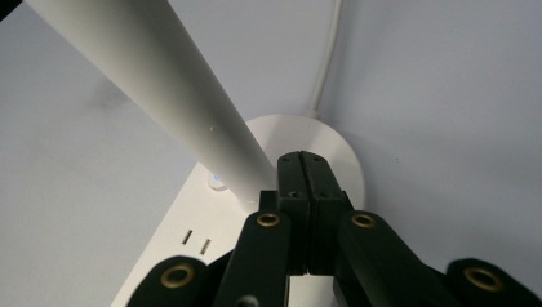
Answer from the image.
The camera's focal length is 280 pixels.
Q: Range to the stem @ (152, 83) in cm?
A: 6.5 centimetres
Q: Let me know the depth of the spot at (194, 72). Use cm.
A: 7.0 centimetres
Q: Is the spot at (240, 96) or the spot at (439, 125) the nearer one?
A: the spot at (439, 125)
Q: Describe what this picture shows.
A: A closed black gripper with brass-coloured fittings reaches toward a white device that has a thick slanting post, a round base, a slotted flat part and a white cable.
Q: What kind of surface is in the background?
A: It is a plain, pale bluish-grey surface.
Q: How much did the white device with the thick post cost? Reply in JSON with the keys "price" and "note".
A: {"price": null, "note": "The price can't be told from the photo."}
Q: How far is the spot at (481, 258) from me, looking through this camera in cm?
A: 12.4 centimetres
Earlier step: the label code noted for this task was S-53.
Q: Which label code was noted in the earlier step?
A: The label code noted was S-53.
